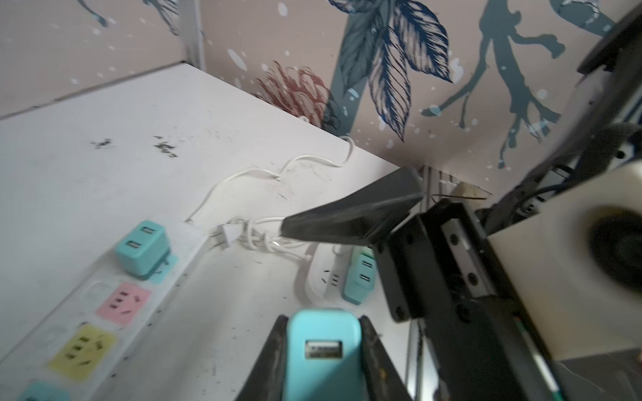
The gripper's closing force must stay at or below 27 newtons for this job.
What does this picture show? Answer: It shows a robotic-looking gripper holding a small block above a white table with power strips and a cord on it.
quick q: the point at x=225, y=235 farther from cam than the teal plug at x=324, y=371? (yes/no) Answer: Yes.
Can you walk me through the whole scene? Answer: A dark gripper reaches over a white tabletop, with a teal block that has a metal connector held at the bottom of the view. On the table are white power strips, one with colorful sockets, along with a white cord and more teal plug-like blocks. Behind it all is a pinkish wall decorated with plants and coral-like shapes.
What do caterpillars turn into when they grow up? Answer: Caterpillars turn into butterflies or moths.
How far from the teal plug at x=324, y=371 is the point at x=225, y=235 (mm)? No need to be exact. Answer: 278 mm.
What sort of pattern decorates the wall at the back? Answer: Leaves and coral-like shapes
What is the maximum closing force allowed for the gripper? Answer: The closing force may be at most 27 newtons.
